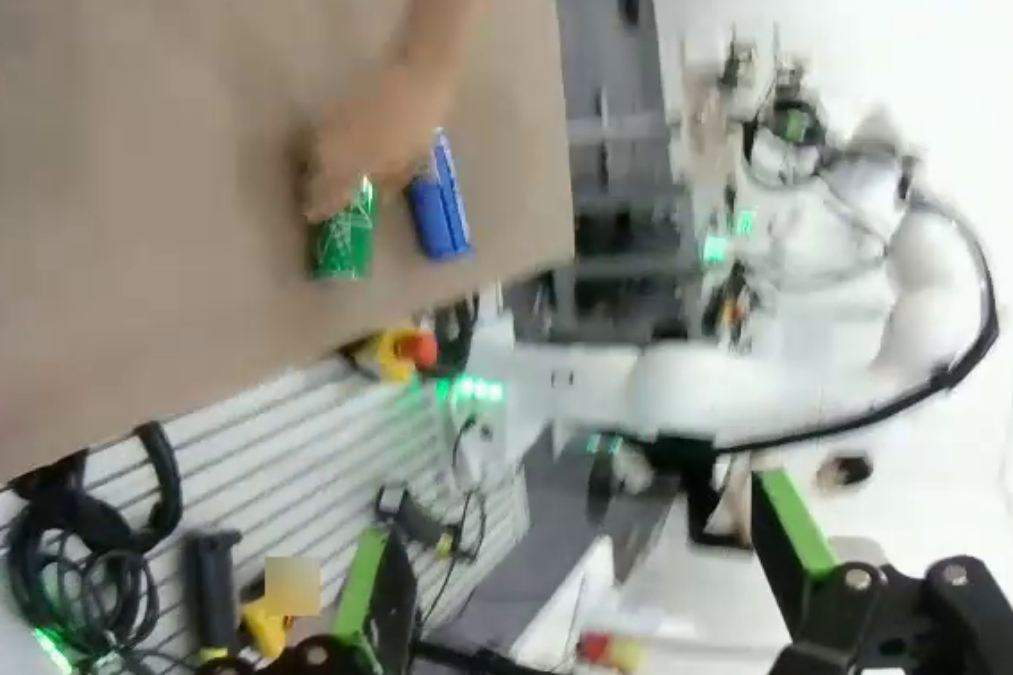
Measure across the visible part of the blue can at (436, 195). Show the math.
True size ~ 5.7 cm
Opposite edges: (408, 202), (458, 191)
Size in the image = sqrt((458 - 408)**2 + (202 - 191)**2) = 51 px
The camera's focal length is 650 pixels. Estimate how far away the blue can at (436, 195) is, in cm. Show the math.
Depth = focal length * true size / size in the image = 650 * 5.7 / 51 = 72.6 cm
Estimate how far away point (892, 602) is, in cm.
9.0
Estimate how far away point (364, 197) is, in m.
0.562
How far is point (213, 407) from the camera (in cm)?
59.9
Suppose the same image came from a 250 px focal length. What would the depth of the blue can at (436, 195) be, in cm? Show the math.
Depth = focal length * true size / size in the image = 250 * 5.7 / 51 = 27.9 cm
